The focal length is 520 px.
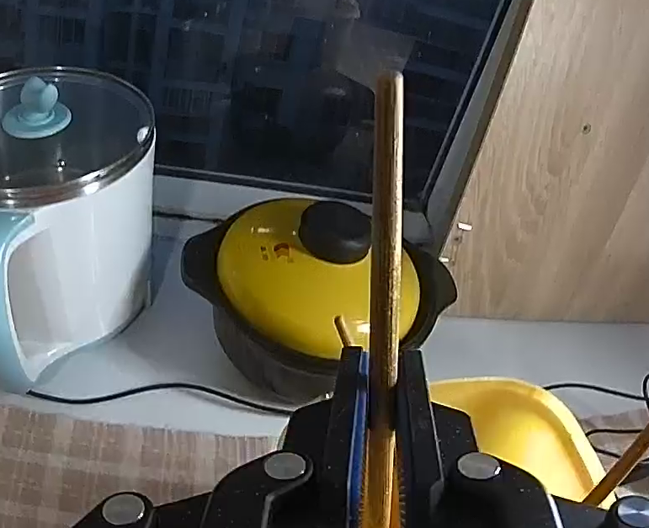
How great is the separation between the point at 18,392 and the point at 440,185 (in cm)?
41.3

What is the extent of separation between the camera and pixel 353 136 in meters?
0.49

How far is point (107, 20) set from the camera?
1.277 feet

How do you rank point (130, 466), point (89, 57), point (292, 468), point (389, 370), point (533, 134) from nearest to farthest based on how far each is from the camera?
point (292, 468)
point (389, 370)
point (130, 466)
point (533, 134)
point (89, 57)

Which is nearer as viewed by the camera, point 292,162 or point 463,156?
point 463,156

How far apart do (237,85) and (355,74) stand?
0.11 meters

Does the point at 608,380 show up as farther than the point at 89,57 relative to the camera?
Yes

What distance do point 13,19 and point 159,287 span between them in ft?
0.92

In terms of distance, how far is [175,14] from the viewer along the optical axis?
395 mm

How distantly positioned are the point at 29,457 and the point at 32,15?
0.36 m

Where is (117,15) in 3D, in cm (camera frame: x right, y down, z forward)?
(-18.4, -20.9, 38.7)

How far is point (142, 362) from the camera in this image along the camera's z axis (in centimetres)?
36.3

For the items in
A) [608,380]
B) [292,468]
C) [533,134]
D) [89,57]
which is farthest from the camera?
[608,380]

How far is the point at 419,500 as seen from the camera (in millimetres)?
73

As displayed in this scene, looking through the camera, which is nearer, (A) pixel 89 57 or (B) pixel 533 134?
(B) pixel 533 134

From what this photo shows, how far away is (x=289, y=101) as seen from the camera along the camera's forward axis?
463 mm

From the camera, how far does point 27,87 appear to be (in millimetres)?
278

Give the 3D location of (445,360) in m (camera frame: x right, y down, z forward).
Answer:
(0.104, 0.085, 0.438)

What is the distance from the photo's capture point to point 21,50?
39.1cm

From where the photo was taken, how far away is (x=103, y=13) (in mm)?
384

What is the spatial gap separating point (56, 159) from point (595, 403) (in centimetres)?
48.1

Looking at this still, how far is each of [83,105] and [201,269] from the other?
141 mm

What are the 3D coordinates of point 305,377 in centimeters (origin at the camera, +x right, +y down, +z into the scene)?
(-1.3, 7.2, 32.5)
